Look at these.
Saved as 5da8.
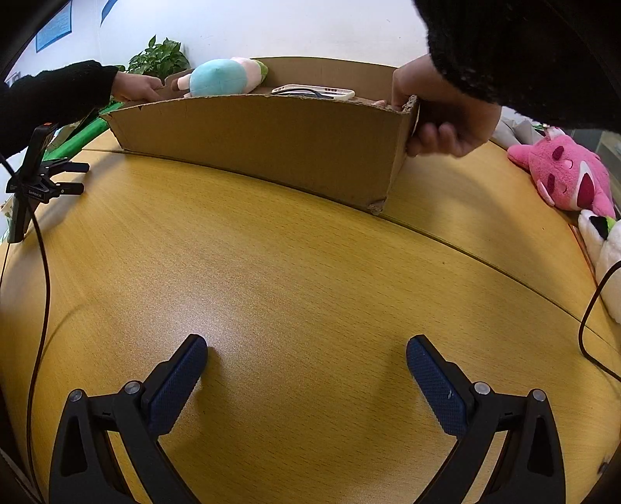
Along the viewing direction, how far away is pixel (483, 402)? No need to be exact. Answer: Somewhere near 5 cm.
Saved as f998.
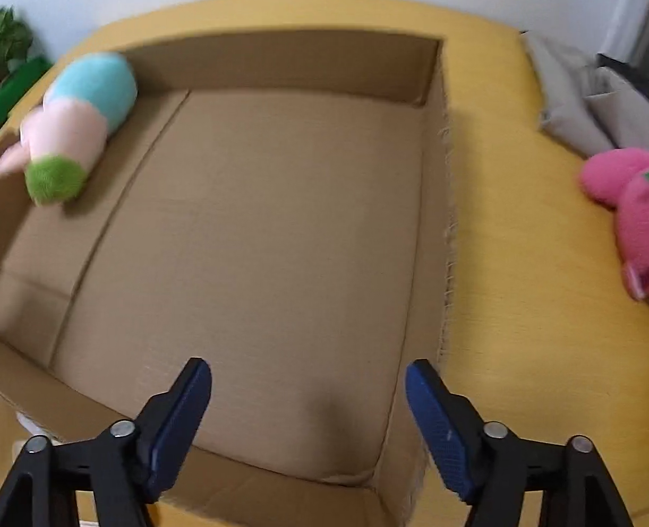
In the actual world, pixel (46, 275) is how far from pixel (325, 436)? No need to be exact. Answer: Estimated: 23 cm.
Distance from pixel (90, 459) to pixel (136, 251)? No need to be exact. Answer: Somewhere around 16 cm.
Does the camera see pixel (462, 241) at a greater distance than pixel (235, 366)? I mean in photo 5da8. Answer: yes
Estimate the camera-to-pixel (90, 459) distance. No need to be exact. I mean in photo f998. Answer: Estimated at 5 cm.
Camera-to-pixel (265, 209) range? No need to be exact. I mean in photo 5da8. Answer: 18 cm, roughly.
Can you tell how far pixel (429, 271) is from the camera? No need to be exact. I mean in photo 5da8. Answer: It's about 14 cm away.
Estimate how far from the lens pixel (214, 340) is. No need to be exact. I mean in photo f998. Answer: That's 17 cm.
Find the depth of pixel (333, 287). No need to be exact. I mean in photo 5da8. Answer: 14 cm or so.
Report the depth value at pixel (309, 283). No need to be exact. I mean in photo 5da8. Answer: The depth is 14 cm.
